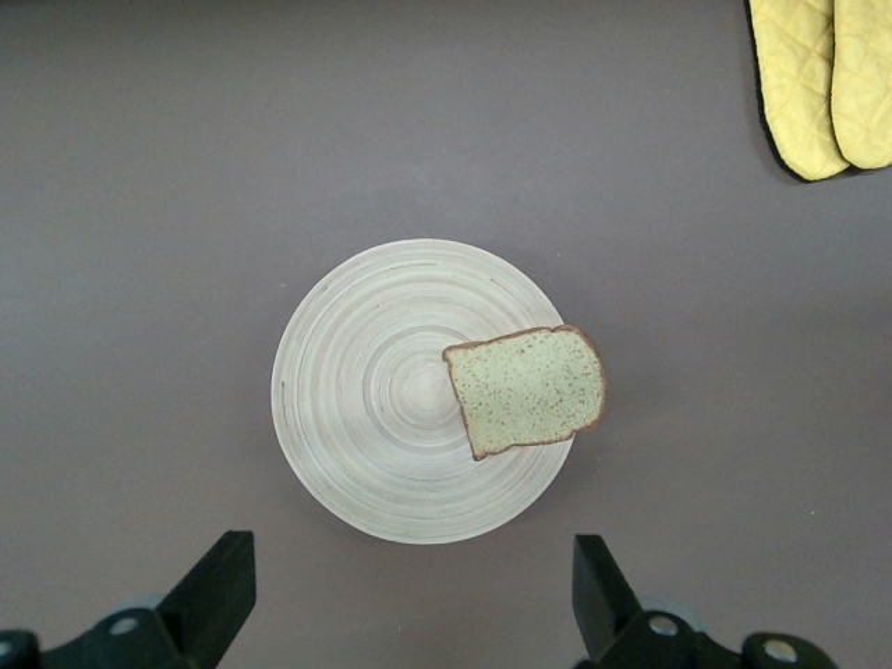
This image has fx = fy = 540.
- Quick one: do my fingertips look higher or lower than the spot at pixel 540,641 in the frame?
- In the frame, the fingertips appear higher than the spot at pixel 540,641.
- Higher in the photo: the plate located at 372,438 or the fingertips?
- The plate located at 372,438 is higher in the photo.
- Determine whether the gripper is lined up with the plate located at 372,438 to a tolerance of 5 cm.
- no
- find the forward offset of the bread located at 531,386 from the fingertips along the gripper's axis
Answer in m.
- Something like 0.343 m.
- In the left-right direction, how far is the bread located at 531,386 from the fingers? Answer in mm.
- 86 mm to the right, approximately.
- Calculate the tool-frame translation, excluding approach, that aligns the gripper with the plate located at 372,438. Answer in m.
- Go 0.069 m to the left and 0.070 m down.
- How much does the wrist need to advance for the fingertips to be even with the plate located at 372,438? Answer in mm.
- About 378 mm along the axis.
